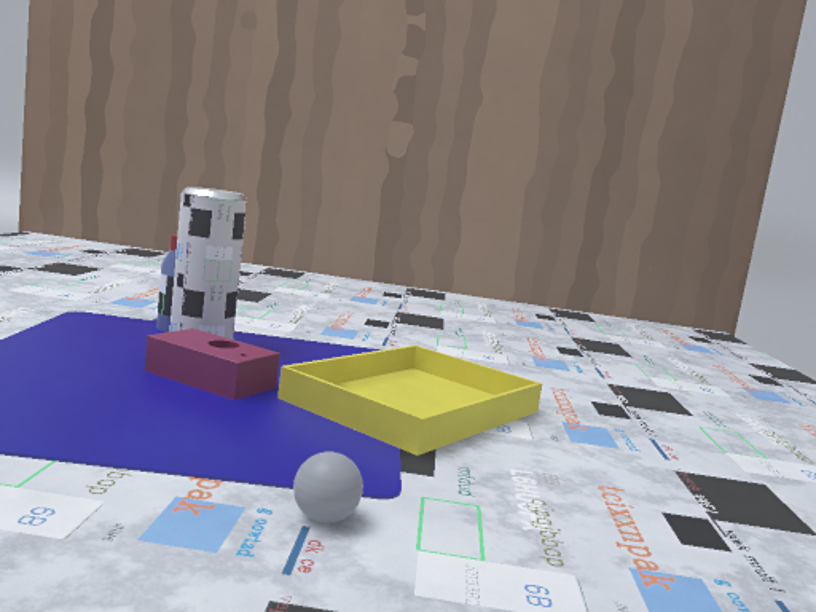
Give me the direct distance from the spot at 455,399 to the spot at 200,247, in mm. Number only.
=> 238
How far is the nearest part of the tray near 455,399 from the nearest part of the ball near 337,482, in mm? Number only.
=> 90
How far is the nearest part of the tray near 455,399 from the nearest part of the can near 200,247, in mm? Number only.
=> 111
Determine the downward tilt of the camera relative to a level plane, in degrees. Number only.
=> 10
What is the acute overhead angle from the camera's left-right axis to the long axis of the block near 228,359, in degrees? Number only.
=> 28
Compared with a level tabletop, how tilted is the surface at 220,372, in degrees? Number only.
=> 90
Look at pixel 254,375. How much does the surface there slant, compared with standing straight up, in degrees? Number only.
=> 0
